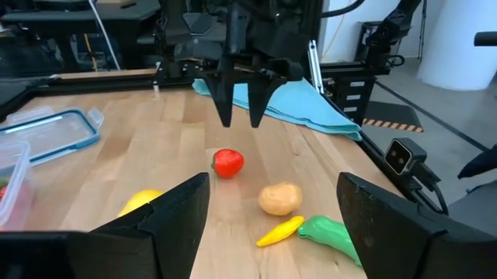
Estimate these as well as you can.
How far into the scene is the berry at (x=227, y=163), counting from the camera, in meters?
About 0.369 meters
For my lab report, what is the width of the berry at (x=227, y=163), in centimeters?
About 4.6 centimeters
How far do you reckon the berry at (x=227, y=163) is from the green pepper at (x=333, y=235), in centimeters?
About 17.1 centimeters
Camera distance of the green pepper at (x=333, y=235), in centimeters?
About 28.0 centimeters
